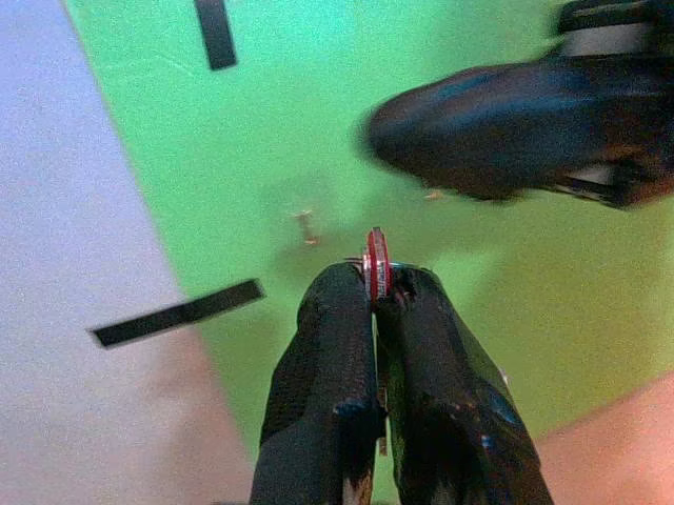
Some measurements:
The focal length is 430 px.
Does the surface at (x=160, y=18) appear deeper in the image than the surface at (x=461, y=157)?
yes

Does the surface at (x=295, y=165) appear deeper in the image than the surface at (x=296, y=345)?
yes

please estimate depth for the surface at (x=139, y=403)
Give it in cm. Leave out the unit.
32.4

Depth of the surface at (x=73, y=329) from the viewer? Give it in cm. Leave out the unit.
29.4

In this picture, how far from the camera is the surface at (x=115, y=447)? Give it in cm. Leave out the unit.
32.9

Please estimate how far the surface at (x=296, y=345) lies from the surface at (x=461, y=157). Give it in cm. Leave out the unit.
6.2

